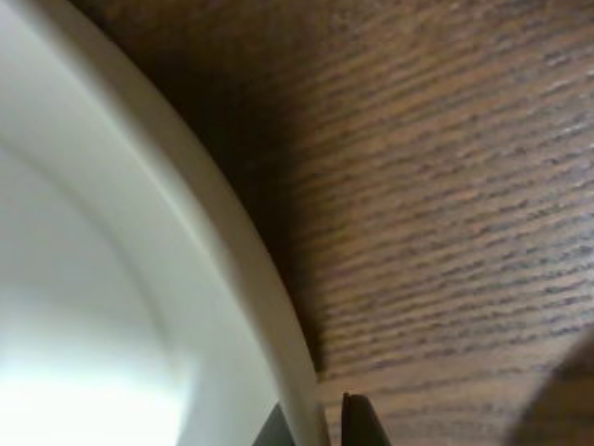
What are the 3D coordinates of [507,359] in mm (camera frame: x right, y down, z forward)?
(40, 26, 100)

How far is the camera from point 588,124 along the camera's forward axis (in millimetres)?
85

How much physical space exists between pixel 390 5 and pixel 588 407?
3.25 inches

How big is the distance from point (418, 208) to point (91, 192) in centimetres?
6.2

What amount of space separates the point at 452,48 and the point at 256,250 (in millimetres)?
49

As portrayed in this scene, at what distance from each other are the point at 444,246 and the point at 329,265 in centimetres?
2.1

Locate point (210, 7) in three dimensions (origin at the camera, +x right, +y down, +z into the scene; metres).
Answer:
(-0.014, -0.036, 0.091)

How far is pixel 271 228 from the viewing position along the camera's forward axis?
0.101 meters

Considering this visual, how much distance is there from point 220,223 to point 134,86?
0.094ft

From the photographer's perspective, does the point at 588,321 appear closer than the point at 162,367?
Yes

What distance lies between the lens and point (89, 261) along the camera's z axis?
11.0cm

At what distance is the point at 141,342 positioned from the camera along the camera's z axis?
114 millimetres

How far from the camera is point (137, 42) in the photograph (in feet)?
0.311

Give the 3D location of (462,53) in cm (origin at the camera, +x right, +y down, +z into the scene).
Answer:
(2.7, -2.7, 8.5)

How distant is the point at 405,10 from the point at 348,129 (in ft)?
0.069

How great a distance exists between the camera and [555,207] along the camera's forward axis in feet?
0.296

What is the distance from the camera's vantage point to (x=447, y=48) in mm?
86

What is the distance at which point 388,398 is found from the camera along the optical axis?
0.108 meters

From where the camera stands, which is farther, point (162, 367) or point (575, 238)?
point (162, 367)

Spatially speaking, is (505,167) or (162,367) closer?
(505,167)

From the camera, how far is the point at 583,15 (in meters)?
0.081
